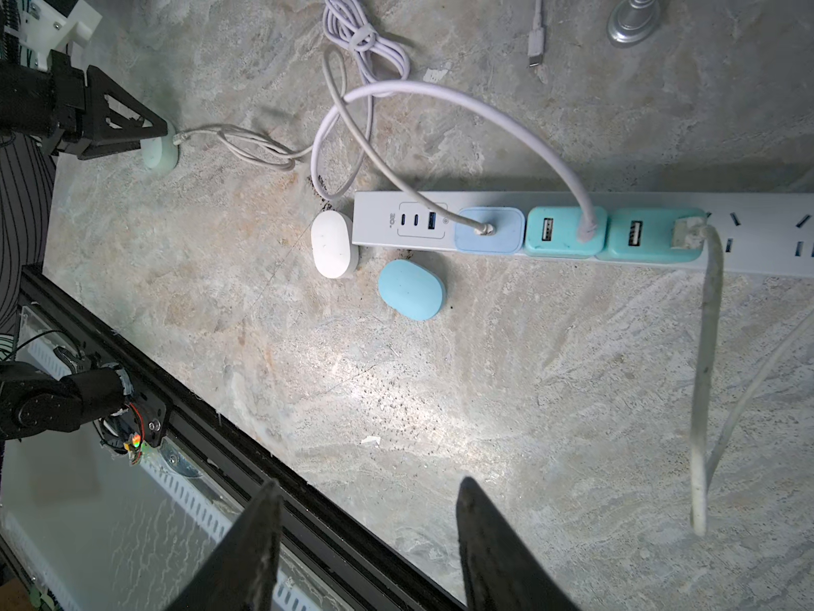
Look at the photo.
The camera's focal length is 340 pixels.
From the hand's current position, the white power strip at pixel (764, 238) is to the right.
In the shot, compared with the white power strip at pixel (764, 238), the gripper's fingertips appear lower.
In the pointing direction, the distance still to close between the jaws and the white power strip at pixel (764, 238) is 131 millimetres.
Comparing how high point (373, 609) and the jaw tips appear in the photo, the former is lower.
